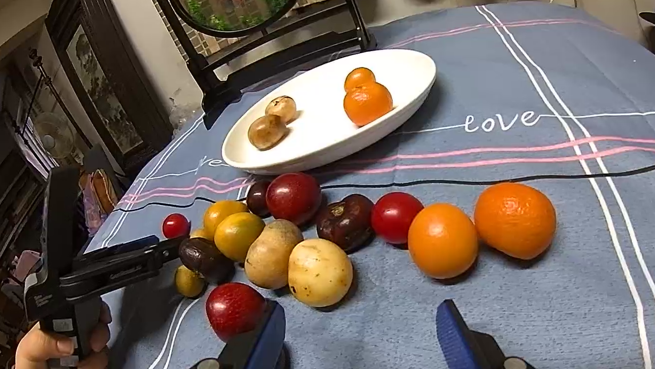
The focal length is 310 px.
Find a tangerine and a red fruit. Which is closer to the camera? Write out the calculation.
Tangerine: at (513, 215), depth ≈ 13.0 cm
Red fruit: at (395, 210), depth ≈ 17.6 cm
Depths: 13.0 < 17.6
Answer: tangerine
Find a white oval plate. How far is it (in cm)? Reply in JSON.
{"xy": [323, 134], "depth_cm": 30.9}
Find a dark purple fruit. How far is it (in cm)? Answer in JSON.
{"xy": [345, 221], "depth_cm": 18.8}
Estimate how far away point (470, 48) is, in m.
0.34
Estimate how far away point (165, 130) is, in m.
1.35
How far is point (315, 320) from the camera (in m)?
0.17
